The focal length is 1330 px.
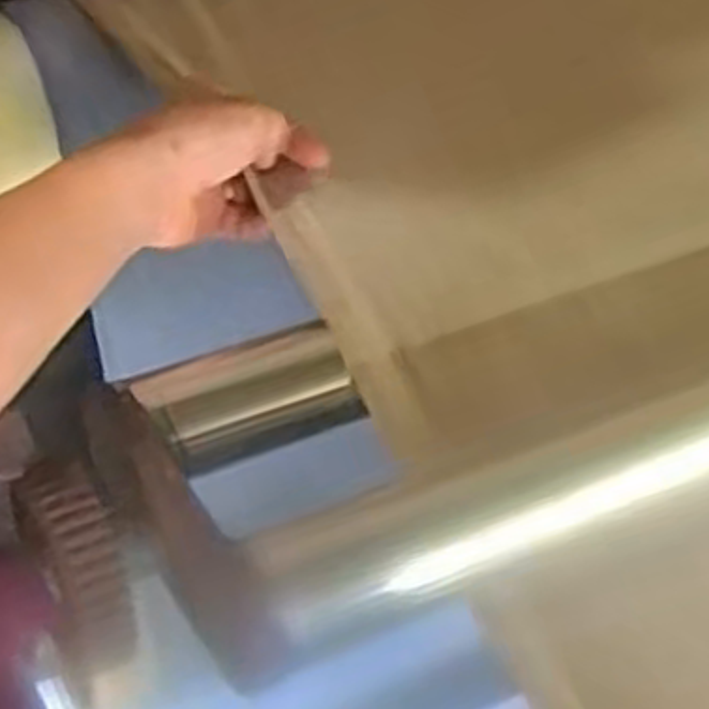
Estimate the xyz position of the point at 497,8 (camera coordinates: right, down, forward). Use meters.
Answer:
(0.087, -0.210, 0.809)

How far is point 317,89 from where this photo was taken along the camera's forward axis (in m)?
0.726

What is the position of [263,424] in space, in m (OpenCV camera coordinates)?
(-0.040, 0.030, 0.577)

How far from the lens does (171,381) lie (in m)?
0.564

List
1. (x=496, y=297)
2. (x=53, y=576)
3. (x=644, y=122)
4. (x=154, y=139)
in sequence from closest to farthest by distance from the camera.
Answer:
(x=53, y=576), (x=154, y=139), (x=496, y=297), (x=644, y=122)

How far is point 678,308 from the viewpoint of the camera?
65.7 cm

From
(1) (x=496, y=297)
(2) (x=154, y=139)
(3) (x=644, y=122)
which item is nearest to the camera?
(2) (x=154, y=139)

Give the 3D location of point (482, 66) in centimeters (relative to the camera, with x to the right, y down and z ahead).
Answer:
(7.2, -16.3, 75.8)

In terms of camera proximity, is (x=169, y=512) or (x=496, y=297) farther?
(x=496, y=297)

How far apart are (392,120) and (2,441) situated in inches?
12.02

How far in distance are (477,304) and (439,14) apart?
26.0 centimetres

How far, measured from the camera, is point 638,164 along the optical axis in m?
0.709

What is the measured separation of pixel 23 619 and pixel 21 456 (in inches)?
2.33

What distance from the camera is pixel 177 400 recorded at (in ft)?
1.845

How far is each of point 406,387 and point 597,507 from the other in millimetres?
96

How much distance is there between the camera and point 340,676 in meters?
1.017

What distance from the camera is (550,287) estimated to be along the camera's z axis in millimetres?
630

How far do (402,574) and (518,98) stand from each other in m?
0.325

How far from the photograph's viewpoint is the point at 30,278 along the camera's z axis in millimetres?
479

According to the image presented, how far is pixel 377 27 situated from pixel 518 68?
0.086 meters

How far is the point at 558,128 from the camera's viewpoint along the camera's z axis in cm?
72.1

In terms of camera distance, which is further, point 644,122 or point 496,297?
point 644,122

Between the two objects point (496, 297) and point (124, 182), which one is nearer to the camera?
point (124, 182)
